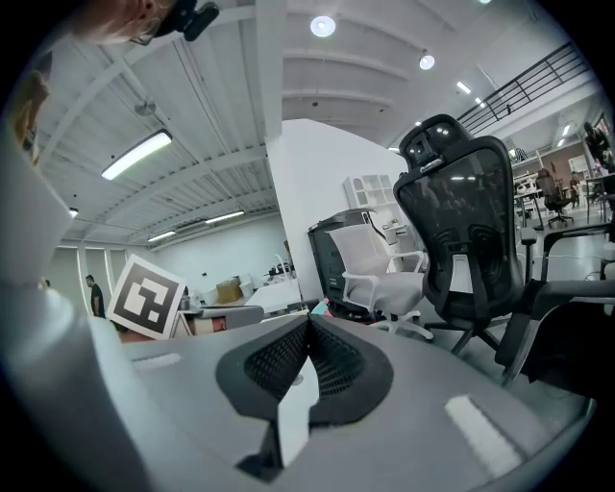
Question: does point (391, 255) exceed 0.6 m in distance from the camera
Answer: Yep

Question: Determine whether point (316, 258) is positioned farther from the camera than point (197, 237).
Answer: Nope

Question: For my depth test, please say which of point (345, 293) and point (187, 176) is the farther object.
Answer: Point (187, 176), by depth.

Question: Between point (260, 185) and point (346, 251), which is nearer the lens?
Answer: Closer: point (346, 251)

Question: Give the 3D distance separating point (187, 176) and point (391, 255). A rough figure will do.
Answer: Best guess: 3.1 m.

